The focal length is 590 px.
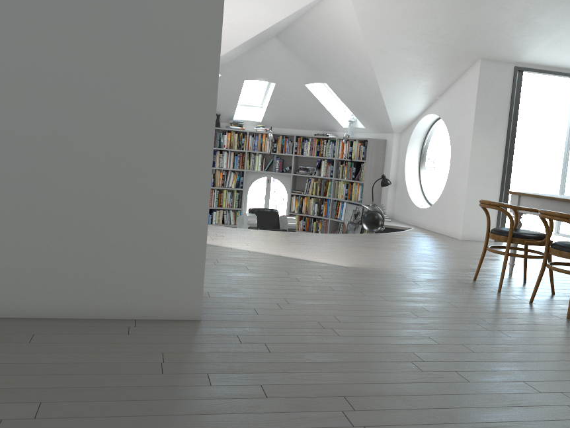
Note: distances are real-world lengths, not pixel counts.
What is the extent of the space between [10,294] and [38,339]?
42 centimetres

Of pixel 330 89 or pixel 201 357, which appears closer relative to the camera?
pixel 201 357

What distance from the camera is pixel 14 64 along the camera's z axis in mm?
2959

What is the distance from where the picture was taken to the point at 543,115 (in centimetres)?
2221

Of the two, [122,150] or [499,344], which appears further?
[499,344]

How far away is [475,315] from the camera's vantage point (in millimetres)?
3981

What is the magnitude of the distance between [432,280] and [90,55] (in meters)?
3.35

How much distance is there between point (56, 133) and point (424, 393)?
2.22 metres

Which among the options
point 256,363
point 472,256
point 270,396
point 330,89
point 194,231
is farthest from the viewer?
point 330,89

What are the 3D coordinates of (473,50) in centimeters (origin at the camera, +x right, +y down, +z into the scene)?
(245, -213, 762)

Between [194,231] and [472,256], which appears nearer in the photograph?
[194,231]

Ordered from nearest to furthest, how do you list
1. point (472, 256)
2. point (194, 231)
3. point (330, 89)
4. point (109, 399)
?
point (109, 399) < point (194, 231) < point (472, 256) < point (330, 89)

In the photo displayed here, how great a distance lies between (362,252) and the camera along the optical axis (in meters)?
6.27

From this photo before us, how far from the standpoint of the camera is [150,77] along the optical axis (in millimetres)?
3124

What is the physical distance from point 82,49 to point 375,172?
7778 mm

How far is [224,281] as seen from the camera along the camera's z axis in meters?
4.37

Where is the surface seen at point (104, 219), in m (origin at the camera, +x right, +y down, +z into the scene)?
(-0.97, 0.03, 3.16)

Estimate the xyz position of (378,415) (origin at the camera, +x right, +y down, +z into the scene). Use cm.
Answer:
(37, 79, 231)

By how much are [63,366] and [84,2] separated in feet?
5.94

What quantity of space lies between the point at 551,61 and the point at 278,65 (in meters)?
4.38

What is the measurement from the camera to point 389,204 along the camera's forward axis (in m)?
10.2

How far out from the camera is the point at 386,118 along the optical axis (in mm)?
9567

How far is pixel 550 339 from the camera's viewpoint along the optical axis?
3564 millimetres
